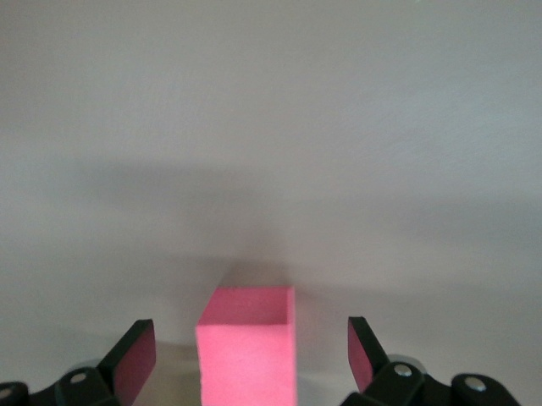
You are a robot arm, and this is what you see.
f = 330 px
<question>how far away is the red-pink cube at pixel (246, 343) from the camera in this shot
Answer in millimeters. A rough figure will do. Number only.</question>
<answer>207</answer>
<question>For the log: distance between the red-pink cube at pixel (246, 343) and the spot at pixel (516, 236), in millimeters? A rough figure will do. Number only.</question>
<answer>214</answer>
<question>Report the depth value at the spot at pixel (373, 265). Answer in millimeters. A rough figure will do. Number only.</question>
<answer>256</answer>
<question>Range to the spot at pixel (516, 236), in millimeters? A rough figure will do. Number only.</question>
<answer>245</answer>
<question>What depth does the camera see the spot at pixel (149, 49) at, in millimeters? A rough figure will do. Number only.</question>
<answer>242</answer>
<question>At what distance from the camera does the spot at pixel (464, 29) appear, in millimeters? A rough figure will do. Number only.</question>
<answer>226</answer>
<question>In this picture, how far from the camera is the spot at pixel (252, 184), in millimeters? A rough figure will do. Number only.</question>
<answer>250</answer>
